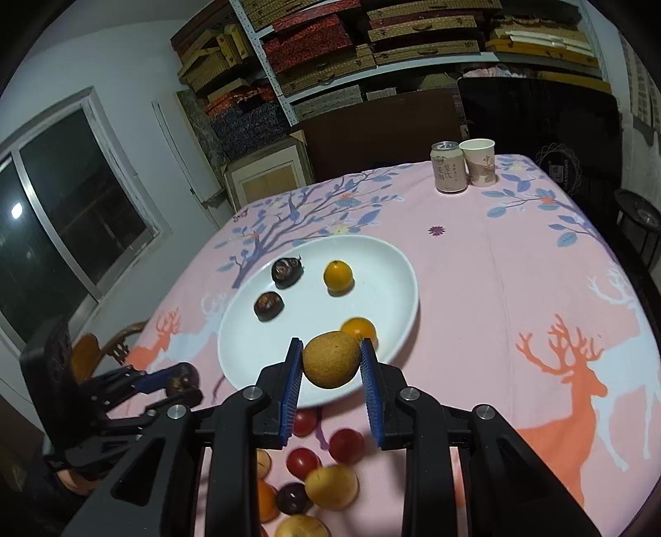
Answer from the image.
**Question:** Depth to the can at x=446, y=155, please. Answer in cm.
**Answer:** ~38.3 centimetres

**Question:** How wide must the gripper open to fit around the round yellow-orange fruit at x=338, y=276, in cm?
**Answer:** ~3.7 centimetres

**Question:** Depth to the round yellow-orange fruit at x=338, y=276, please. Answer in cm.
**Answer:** ~31.2 centimetres

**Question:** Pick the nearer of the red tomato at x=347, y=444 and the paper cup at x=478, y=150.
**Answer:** The red tomato

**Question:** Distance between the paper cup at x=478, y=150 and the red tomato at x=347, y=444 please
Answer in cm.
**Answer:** ~48.1 centimetres

